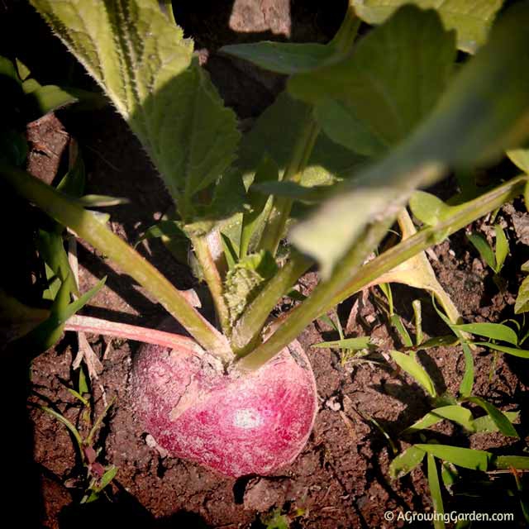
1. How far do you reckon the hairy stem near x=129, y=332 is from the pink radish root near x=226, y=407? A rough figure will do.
3 centimetres.
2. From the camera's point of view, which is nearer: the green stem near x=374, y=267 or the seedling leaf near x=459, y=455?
The green stem.
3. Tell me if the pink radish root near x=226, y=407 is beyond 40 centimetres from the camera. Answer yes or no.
No.
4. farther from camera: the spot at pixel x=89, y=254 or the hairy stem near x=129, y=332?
The spot at pixel x=89, y=254.
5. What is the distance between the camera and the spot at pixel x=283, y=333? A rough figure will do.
19 centimetres.
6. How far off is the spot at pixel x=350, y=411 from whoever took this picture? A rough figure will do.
25 centimetres.
